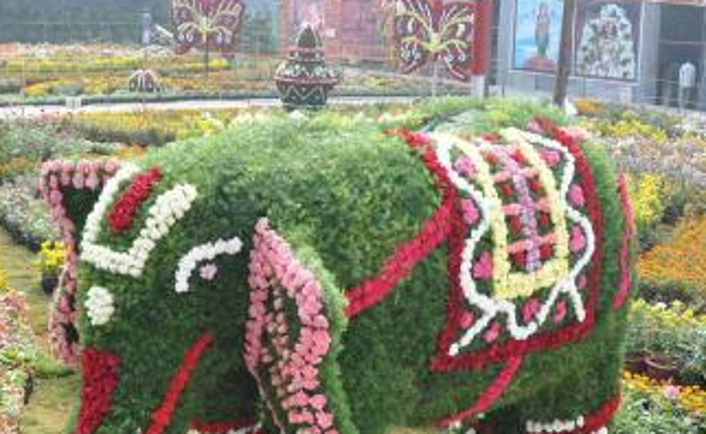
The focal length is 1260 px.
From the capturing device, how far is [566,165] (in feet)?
24.3

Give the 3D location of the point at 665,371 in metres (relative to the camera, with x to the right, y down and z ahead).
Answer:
(2.89, 1.42, 11.51)

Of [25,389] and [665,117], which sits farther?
[665,117]

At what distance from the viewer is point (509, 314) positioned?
22.4ft

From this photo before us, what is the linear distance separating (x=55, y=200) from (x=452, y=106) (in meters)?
2.84

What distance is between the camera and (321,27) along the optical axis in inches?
1822

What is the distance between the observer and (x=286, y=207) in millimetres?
5904

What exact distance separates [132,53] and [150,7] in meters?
16.6

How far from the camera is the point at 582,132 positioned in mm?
7912

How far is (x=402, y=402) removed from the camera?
20.9ft

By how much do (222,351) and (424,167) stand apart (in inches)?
60.3

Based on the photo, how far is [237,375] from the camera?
6.35 meters

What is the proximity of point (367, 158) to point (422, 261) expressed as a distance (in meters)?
0.59

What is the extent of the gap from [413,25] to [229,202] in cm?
2884

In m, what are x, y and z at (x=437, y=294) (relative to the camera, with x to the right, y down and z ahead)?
(0.43, 0.40, 6.43)

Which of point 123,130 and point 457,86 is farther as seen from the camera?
point 457,86

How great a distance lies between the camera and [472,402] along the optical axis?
22.6ft

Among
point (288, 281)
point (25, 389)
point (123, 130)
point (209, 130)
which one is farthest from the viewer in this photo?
point (123, 130)

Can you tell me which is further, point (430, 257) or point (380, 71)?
point (380, 71)

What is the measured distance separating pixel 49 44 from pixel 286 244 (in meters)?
47.0

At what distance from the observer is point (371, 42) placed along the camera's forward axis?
4608 cm

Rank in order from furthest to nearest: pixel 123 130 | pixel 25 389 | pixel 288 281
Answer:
1. pixel 123 130
2. pixel 25 389
3. pixel 288 281

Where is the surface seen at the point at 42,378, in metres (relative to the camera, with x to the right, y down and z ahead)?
(-2.84, 1.48, 11.62)
